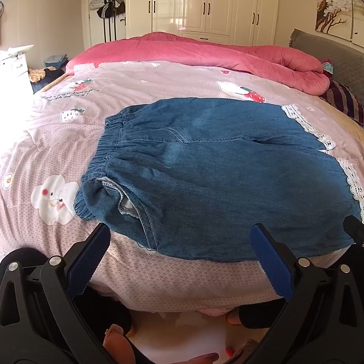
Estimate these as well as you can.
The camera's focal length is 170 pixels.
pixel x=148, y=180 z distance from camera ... 19.3 cm.
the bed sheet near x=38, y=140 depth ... 26.2 cm.
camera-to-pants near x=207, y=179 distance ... 21.0 cm.
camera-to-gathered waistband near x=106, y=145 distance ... 23.4 cm.
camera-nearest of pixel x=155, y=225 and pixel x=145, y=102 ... Pixel x=155, y=225.
